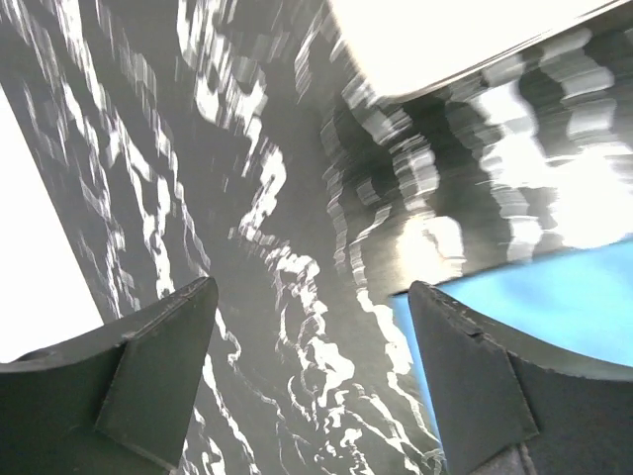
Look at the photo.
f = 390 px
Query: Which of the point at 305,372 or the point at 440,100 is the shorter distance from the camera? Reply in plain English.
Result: Closer: the point at 440,100
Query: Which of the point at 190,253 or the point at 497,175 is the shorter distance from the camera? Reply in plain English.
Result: Closer: the point at 497,175
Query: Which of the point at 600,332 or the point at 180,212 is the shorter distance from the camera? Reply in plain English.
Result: Closer: the point at 600,332
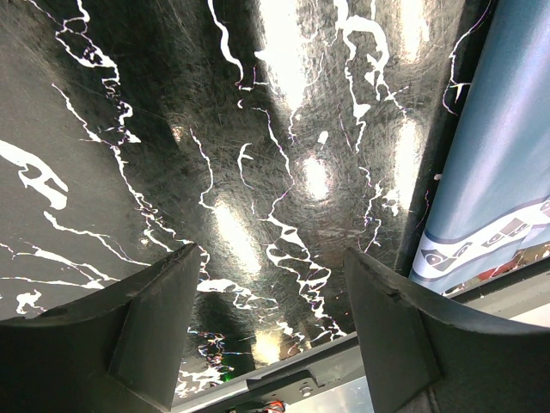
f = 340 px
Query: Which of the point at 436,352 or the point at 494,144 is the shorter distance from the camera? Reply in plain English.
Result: Closer: the point at 436,352
